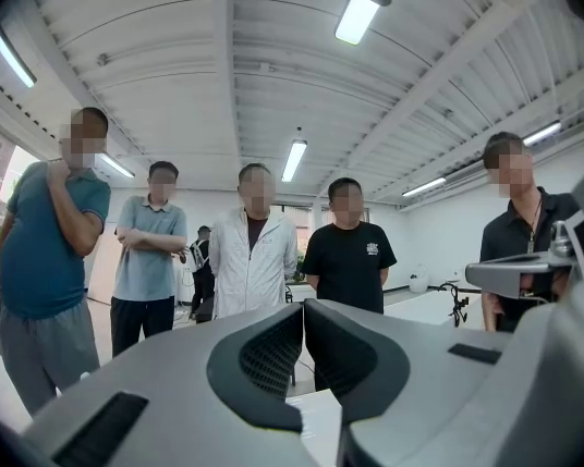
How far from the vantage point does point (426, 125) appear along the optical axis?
153.1 cm

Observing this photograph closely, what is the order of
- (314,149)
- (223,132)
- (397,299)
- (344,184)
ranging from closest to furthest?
(344,184), (223,132), (314,149), (397,299)

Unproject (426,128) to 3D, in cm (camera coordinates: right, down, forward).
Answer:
(185.1, -142.1, 159.7)

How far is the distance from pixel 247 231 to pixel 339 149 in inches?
87.07

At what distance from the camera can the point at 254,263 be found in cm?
74.7

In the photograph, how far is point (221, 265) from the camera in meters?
0.793

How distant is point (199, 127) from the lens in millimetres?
1758

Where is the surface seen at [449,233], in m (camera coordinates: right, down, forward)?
(3.746, 0.062, 2.989)

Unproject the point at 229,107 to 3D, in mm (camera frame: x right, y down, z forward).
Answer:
(-633, -1235, 1307)

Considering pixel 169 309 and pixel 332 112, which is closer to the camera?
pixel 169 309

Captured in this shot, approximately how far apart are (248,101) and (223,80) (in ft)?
1.559

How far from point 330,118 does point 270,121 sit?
2.416ft

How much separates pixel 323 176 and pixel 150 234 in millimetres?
3072

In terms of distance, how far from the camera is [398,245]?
13.636ft

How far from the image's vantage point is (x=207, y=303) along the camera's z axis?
133.4cm

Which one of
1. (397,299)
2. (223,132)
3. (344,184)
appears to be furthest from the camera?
(397,299)

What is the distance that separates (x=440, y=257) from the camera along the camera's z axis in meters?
3.244

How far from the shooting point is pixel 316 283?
933 mm

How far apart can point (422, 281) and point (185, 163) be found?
585.4 cm

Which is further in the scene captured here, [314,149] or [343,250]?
[314,149]

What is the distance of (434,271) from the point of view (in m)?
3.427

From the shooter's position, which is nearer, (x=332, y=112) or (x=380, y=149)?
(x=332, y=112)

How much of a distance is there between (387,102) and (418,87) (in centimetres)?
39.4
